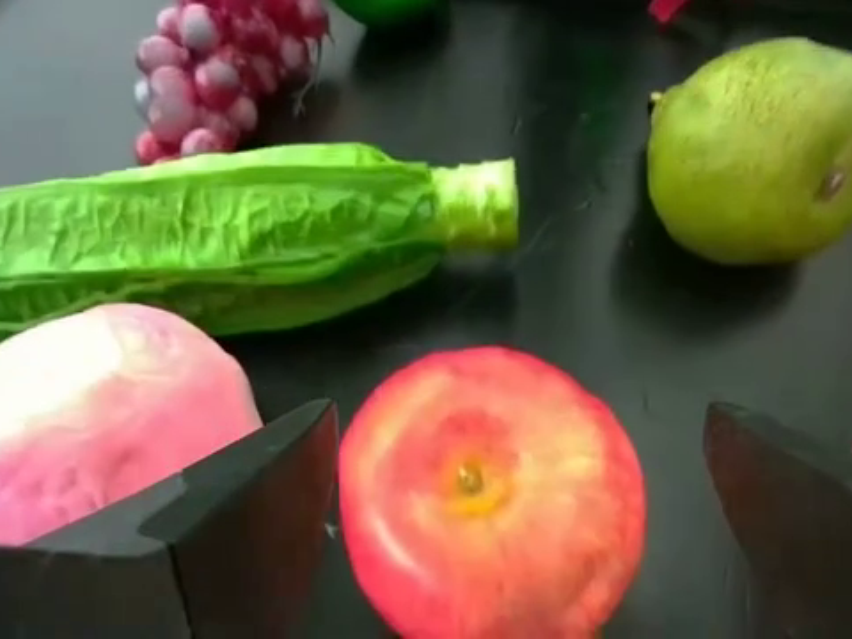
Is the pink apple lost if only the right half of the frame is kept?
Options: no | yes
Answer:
yes
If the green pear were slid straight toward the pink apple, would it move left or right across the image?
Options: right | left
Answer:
left
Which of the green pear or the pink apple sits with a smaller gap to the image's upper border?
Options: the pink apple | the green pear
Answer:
the green pear
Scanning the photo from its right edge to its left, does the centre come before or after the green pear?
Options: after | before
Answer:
after
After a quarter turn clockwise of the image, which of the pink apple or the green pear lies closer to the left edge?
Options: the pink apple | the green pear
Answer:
the pink apple
